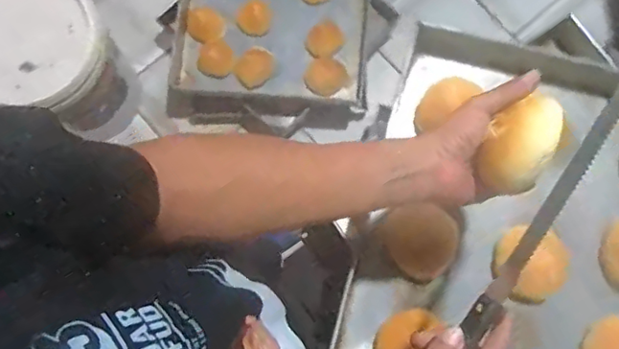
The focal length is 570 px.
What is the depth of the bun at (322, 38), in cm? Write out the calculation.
Edge pixels: (308, 51), (339, 28)
Actual size ≈ 10.0 cm
Size in pixels = sqrt((339 - 308)^2 + (51 - 28)^2) = 39 px
Depth = focal length * actual size / size in pixels = 570 * 10.0 / 39 = 146.2 cm
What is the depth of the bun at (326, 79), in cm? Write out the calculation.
Edge pixels: (303, 76), (349, 76)
Actual size ≈ 11.6 cm
Size in pixels = 349 - 303 = 46 px
Depth = focal length * actual size / size in pixels = 570 * 11.6 / 46 = 143.7 cm
